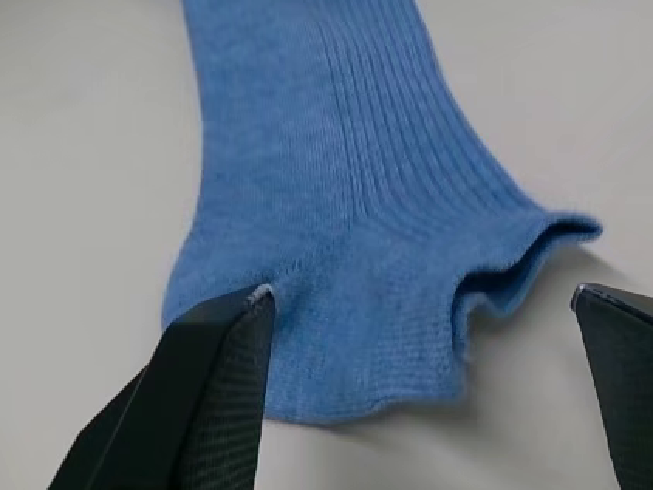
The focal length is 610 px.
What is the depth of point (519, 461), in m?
0.119
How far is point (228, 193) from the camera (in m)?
0.170
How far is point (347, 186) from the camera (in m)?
0.173
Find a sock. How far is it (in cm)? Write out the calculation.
Position in the image: (355, 197)
Opposite edges: (175, 266), (438, 73)
Apparent size = √((438 - 175)² + (266 - 73)²) = 326 px
Physical size ≈ 9.7 cm
Depth = focal length · physical size / apparent size = 610 · 9.7 / 326 = 18.2 cm
